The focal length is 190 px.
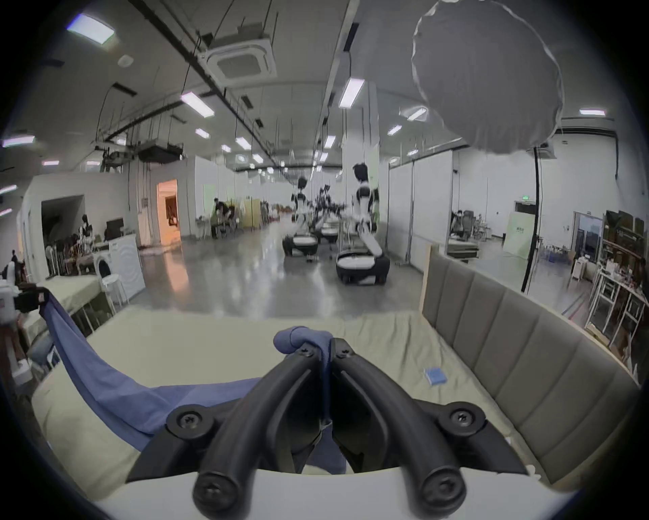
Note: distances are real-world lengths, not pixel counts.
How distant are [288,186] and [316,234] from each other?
12.488 ft

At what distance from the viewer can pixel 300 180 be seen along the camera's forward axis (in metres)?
3.67

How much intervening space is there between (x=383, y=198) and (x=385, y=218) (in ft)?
1.63

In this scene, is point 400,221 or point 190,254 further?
point 190,254

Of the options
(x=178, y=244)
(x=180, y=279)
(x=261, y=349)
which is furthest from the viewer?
(x=178, y=244)

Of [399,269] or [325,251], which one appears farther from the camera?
[325,251]

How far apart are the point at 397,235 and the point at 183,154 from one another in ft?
25.40

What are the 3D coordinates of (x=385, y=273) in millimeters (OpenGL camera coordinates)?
(815, -176, -2471)

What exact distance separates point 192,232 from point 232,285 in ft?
17.01

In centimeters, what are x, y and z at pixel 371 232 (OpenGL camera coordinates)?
(63.2, 37.3, -249.5)

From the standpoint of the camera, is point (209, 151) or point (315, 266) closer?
point (315, 266)

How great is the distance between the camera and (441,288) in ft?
2.62

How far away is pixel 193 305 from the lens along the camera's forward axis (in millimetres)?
1968

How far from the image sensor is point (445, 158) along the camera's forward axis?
1.94m

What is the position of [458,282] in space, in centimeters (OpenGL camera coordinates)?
(55.9, -9.2, -67.5)

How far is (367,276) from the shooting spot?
2.44 m

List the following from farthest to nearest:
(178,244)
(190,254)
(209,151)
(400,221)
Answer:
1. (209,151)
2. (178,244)
3. (190,254)
4. (400,221)

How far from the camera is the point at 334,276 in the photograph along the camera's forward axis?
289.1 centimetres

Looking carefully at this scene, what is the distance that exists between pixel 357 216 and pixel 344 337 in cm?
169.0

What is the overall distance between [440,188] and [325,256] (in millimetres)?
2534

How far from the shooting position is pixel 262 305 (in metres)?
2.07

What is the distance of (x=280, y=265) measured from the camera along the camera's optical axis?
11.372 ft

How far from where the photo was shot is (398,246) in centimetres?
363.0
